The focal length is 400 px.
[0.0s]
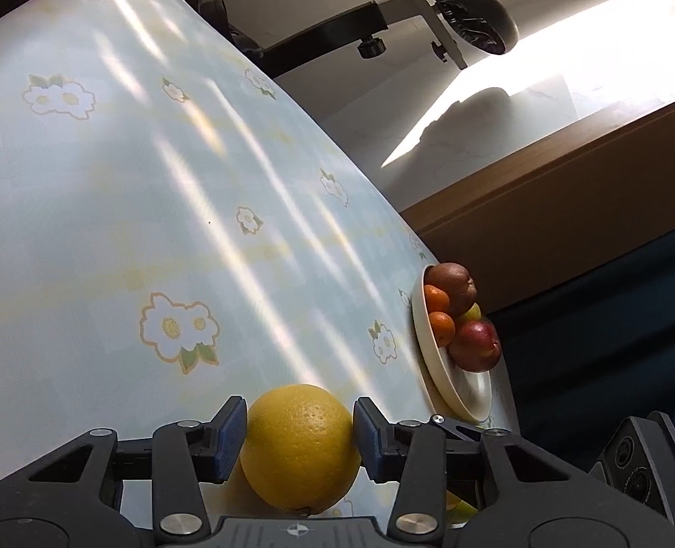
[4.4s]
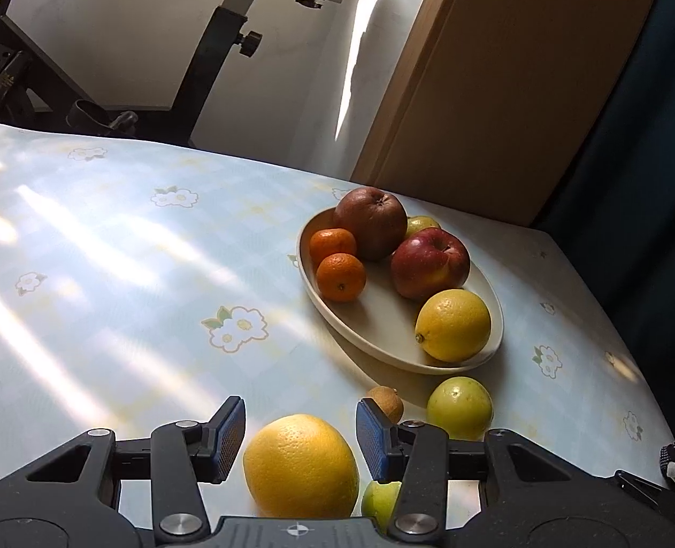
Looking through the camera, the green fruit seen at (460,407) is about 9.1 inches away.
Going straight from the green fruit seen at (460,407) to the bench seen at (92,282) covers 10.5 inches.
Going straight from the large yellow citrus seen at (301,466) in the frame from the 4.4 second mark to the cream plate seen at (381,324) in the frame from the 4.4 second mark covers 6.7 inches.
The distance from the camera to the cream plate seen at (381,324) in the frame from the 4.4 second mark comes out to 12.4 inches.
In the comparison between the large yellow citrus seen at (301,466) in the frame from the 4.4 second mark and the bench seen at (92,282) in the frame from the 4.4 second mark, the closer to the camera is the large yellow citrus.
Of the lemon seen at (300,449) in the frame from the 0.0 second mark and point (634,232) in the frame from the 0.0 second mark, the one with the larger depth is point (634,232) in the frame from the 0.0 second mark.
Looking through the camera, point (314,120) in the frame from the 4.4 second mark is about 36.1 inches away.
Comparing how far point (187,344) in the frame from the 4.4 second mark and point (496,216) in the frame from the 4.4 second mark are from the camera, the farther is point (496,216) in the frame from the 4.4 second mark.
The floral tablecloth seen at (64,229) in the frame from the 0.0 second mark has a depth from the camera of 5.3 inches.
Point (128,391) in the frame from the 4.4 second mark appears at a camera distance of 8.1 inches.
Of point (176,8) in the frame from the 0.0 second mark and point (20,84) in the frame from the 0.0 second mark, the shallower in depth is point (20,84) in the frame from the 0.0 second mark.
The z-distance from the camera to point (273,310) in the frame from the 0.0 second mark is 8.9 inches.
